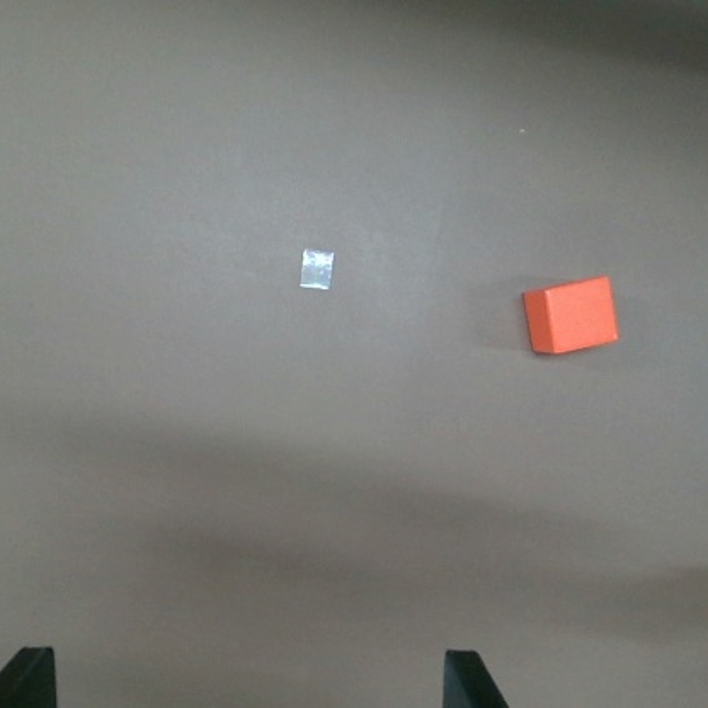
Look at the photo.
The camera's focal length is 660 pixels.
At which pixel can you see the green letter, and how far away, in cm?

I can't tell, because I don't see any green letter.

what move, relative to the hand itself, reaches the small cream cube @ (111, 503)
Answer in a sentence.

I don't see a small cream cube.

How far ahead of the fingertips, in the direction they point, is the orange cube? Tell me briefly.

33.7 cm.

